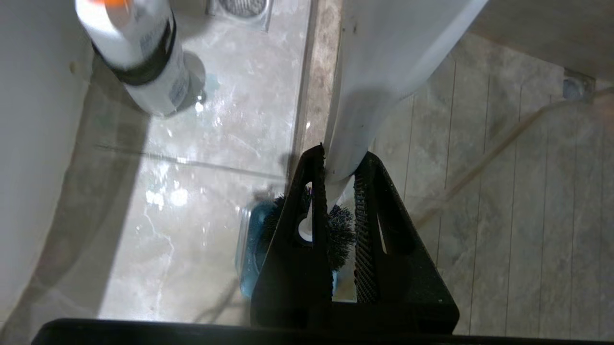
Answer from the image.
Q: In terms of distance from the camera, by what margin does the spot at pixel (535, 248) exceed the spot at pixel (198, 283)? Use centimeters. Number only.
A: 15.5
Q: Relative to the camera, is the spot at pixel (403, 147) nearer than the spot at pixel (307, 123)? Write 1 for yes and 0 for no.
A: 0
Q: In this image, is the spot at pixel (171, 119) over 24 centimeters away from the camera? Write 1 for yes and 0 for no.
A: 1
